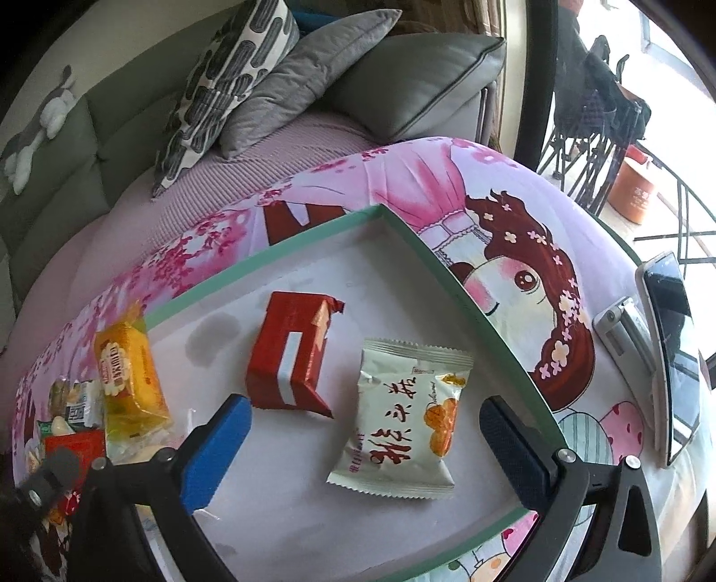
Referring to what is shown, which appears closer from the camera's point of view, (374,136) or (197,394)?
(197,394)

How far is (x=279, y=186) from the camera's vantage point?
0.306 metres

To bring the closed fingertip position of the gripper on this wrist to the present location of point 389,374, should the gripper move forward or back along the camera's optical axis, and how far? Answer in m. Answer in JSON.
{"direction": "forward", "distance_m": 0.024}

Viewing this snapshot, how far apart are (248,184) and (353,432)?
351 millimetres

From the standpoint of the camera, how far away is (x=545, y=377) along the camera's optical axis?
150 millimetres

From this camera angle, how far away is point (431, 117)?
33.7 cm

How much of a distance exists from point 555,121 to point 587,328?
0.999 metres

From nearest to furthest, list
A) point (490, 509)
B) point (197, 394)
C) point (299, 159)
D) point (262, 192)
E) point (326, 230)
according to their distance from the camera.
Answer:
point (490, 509) < point (197, 394) < point (326, 230) < point (262, 192) < point (299, 159)

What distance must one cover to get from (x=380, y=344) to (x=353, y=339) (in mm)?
26

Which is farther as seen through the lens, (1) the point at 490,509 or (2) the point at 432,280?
(2) the point at 432,280

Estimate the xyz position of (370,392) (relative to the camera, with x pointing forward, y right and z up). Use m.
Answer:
(0.147, 0.004, -0.042)

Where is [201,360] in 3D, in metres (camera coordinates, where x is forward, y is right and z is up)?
(0.191, -0.129, -0.035)

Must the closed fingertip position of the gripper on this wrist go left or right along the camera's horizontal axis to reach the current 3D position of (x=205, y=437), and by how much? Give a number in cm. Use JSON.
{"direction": "left", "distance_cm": 5.3}

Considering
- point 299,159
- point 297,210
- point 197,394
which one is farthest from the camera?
point 299,159

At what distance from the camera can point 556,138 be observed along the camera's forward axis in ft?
2.328

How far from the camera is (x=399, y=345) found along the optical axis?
16.1cm

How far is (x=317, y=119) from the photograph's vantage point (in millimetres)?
401

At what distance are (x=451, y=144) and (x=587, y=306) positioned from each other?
0.286 meters

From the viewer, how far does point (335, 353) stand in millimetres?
181

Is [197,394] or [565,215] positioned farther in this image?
[565,215]

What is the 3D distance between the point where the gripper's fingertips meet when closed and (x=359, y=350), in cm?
5.2

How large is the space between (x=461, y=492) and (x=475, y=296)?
0.132m

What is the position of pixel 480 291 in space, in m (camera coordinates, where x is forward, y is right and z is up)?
(0.190, 0.087, 0.018)

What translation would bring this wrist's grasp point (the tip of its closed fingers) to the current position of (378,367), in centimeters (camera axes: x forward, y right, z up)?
(2.8, 0.8, 0.7)

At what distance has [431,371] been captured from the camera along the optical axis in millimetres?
152

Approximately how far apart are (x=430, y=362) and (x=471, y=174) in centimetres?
24.0

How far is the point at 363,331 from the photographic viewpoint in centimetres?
18.6
